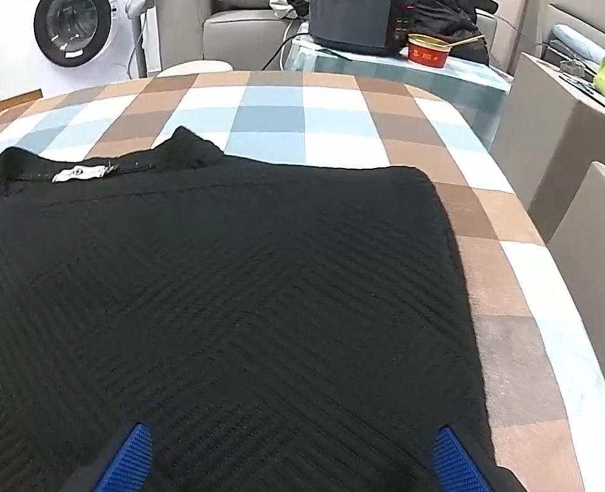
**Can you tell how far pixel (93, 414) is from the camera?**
13.2 centimetres

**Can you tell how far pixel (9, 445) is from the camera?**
11.4 centimetres

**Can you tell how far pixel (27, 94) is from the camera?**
196.7 centimetres

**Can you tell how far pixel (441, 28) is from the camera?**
116.3 centimetres

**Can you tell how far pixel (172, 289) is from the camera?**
18.2 centimetres

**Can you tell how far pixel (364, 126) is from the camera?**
37.8 centimetres

